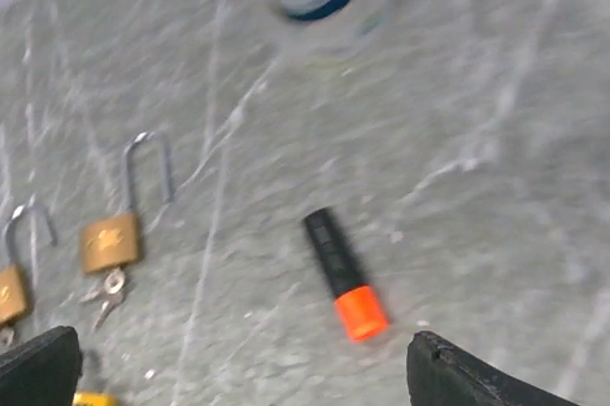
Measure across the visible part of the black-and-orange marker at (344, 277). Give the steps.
Actual size ≈ 10.4 cm
Opposite edges: (315, 212), (370, 335)
Size in the image = √((370 - 315)² + (335 - 212)²) = 135 px
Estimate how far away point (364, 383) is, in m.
0.40
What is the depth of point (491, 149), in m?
0.41
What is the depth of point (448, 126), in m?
0.43
